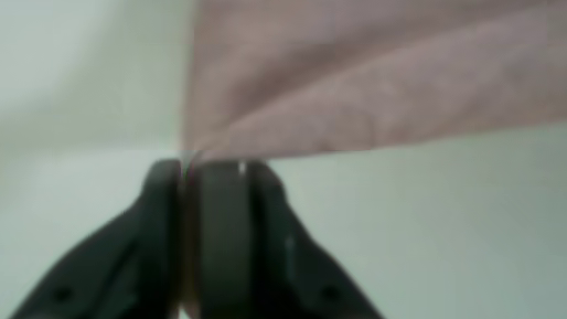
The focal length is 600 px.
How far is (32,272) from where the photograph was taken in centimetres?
22.3

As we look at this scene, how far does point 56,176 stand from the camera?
0.22 meters

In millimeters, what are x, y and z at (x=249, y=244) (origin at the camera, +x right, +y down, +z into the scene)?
(-6, 14, 95)

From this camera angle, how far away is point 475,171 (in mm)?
199

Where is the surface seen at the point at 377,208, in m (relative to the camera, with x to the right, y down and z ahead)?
(0.030, 0.017, 0.204)

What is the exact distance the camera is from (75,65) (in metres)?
0.21

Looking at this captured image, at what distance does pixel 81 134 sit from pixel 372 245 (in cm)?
11.0

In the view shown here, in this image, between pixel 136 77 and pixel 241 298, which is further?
pixel 136 77

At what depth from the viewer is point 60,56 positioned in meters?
0.21

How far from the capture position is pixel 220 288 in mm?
89

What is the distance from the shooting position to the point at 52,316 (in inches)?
2.96

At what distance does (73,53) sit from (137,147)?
39 mm

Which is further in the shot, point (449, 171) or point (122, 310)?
point (449, 171)

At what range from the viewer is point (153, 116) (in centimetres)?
20.8

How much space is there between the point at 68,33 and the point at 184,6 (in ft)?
0.14

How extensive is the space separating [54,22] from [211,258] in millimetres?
149
